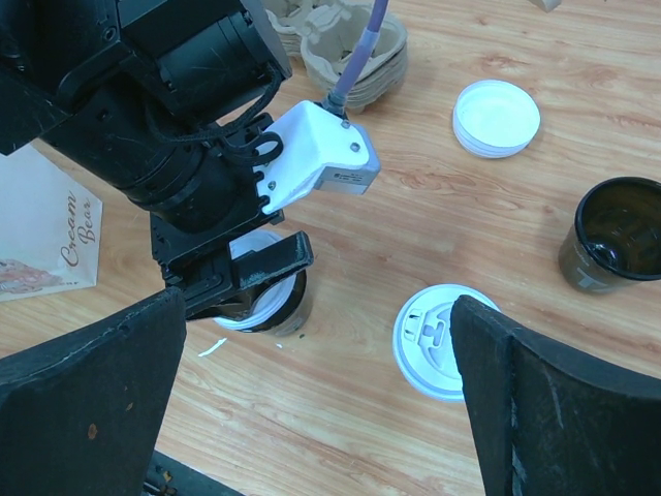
Q1. Which is farther from the spot the photo was taken from, the lidless cup at (629,233) or the point at (114,453)?
A1. lidless cup at (629,233)

Q2. Which is farther from the spot the photo was taken from, the point at (388,254) or the point at (187,224)?
A2. point at (388,254)

Q3. Which is farther from the spot the photo was taken from, the point at (324,168) or the point at (306,322)?
A3. point at (306,322)

Q4. Which is farther from the spot the photo was taken from, the point at (201,448) or the point at (144,357)?
A4. point at (201,448)

Q5. How far is it from the point at (201,448) over to the lidless cup at (629,233) in centimetres? Digits only.
A5. 45.1

